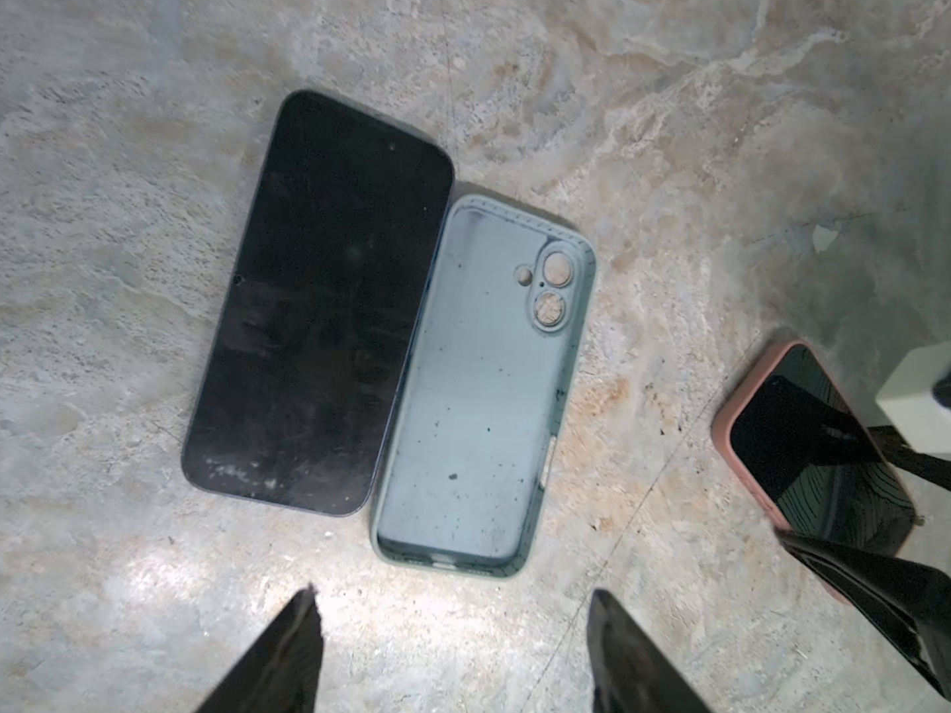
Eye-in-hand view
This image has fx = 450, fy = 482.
side shift to align with the empty light blue phone case near <484, 388>	right by 1.8 cm
side shift to align with the pink-cased phone near <813, 443>	right by 20.7 cm
side shift to align with the bare black phone near <318, 306>	left by 4.9 cm
forward reach from the fingertips to the empty light blue phone case near <484, 388>	11.3 cm
the bare black phone near <318, 306> ahead of fingertips along the tool axis	10.5 cm
forward end effector travel left to the pink-cased phone near <813, 443>	13.8 cm
Aim at the bare black phone near <318, 306> image vertical direction	up
